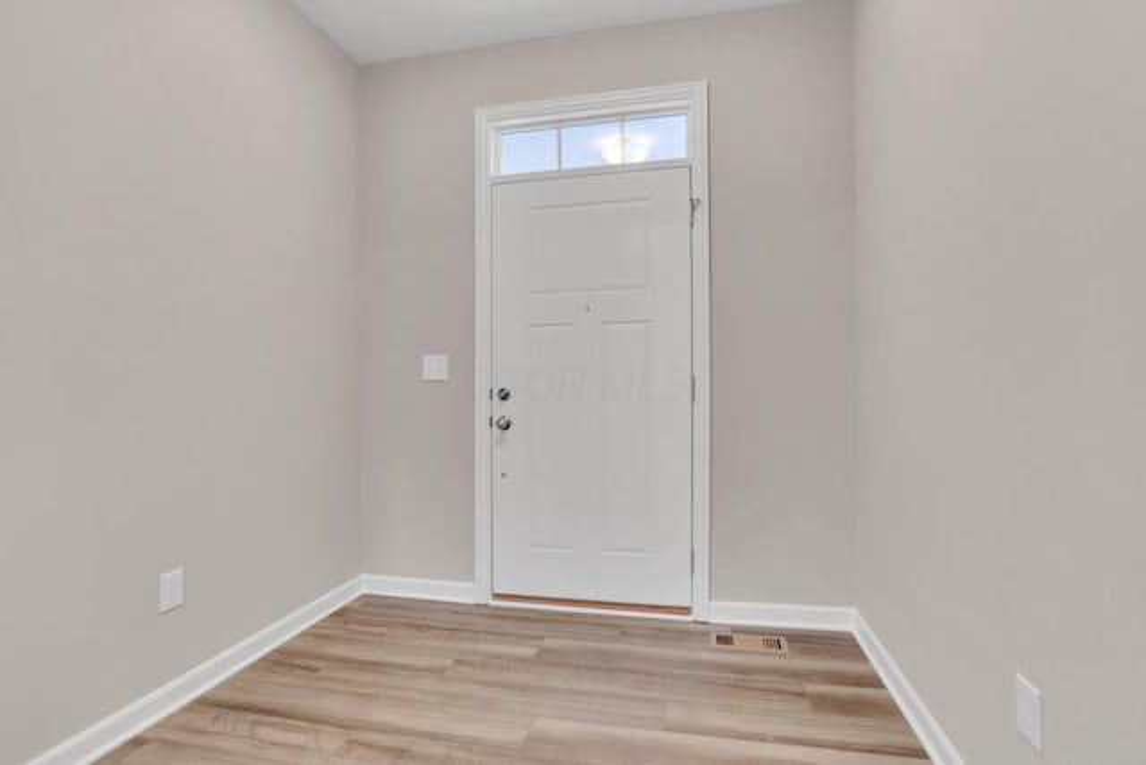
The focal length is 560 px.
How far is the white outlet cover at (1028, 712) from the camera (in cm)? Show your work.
Endpoints: (1018, 672), (1041, 752)
True span ≈ 17.9 cm
Span in pixels = √((1041 - 1018)² + (752 - 672)²) = 83 px
Distance = focal length × true span / span in pixels = 560 × 17.9 / 83 = 120.8 cm
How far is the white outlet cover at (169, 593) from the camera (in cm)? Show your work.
Endpoints: (171, 570), (171, 610)
True span ≈ 14.0 cm
Span in pixels = 610 - 570 = 40 px
Distance = focal length × true span / span in pixels = 560 × 14.0 / 40 = 196.0 cm
